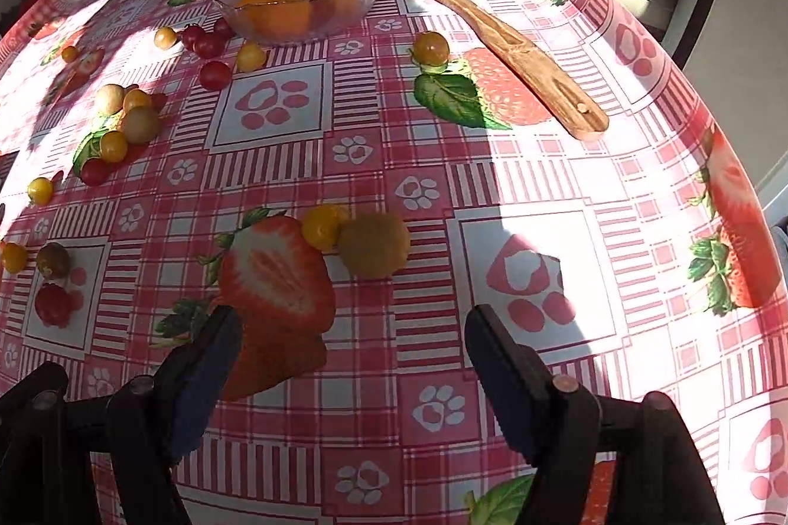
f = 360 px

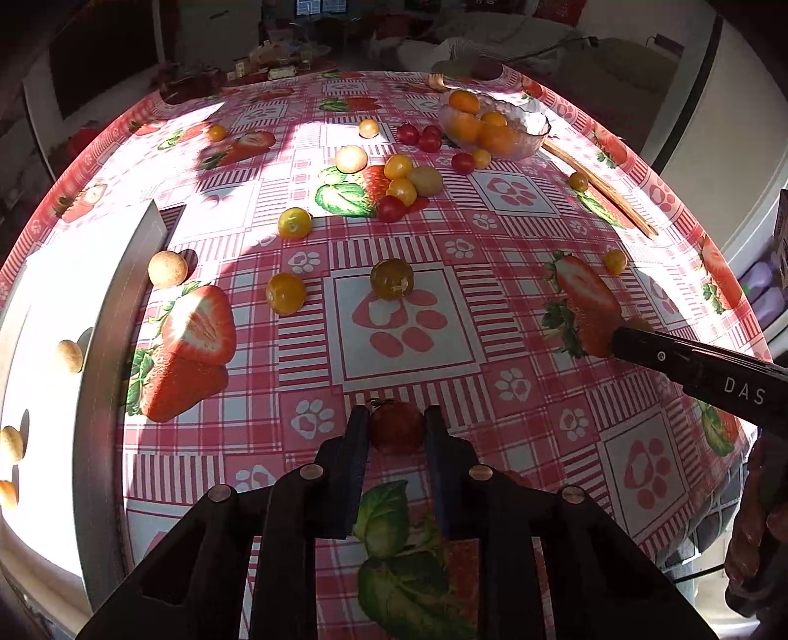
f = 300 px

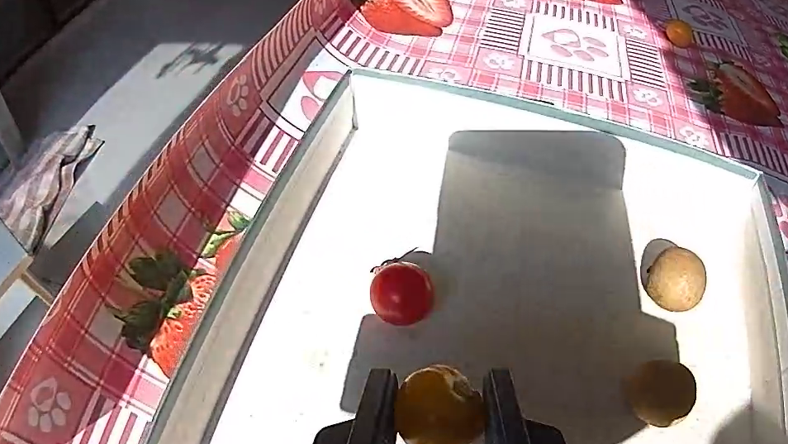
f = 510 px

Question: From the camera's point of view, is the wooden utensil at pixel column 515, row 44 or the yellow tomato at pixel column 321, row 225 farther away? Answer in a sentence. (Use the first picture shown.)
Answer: The wooden utensil lies farther out.

